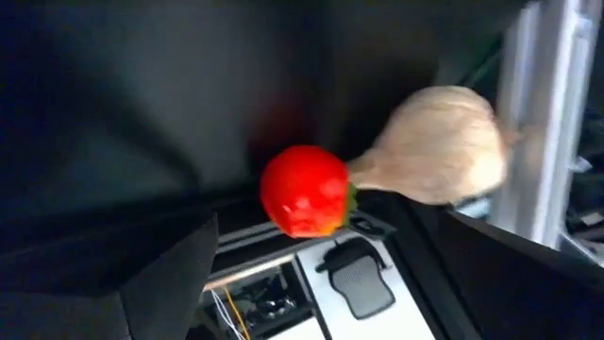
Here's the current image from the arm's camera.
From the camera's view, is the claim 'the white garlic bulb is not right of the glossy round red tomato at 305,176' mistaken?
Yes.
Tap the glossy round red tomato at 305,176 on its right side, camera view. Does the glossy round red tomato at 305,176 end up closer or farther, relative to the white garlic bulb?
Farther.
